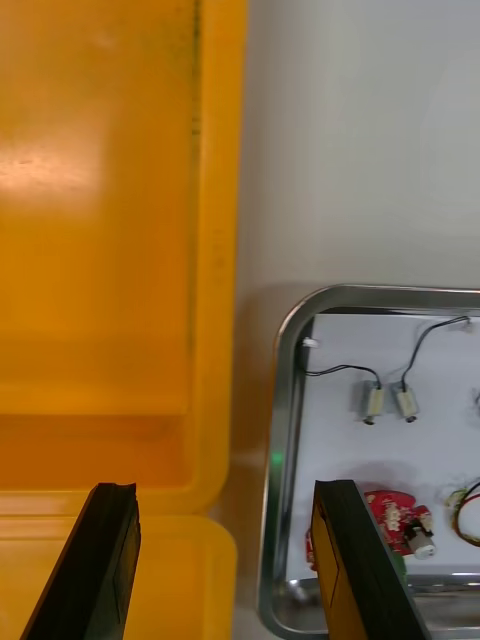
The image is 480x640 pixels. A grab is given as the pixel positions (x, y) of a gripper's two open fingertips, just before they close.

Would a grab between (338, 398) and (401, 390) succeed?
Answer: Yes

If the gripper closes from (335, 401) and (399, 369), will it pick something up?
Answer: Yes

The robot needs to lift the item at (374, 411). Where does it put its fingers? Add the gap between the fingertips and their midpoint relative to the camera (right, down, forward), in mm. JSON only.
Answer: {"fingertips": [[346, 393], [393, 392]], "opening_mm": 32, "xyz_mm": [93, 55, 260]}

